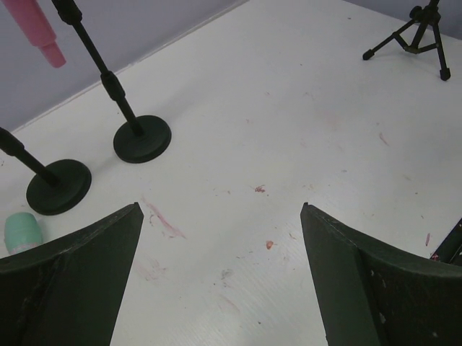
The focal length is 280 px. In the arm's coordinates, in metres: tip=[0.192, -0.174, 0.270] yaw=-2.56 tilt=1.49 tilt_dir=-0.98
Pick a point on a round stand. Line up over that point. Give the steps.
Round stand: at (47, 200)
Spot straight below the gripper: (252, 307)
Offset right in the image ~ -0.338 m
Offset up in the image ~ 0.168 m
Image right, in the arm's axes = (cos(yaw), sin(yaw)) = (cos(-2.56), sin(-2.56)) = (-0.836, -0.549)
Image up, in the arm's axes = (-sin(yaw), cos(yaw)) = (0.549, -0.836)
Move = offset right * image right + offset up * image up = -0.338 * (-0.836, -0.549) + 0.168 * (0.549, -0.836) = (0.375, 0.045) m
Target = tip + move = (0.192, -0.174) + (0.375, 0.045) = (0.567, -0.129) m
Length of the move = sqrt(0.375**2 + 0.045**2) = 0.378 m
Lined up to begin with (within 0.02 m)? 0.378 >= 0.02, so no
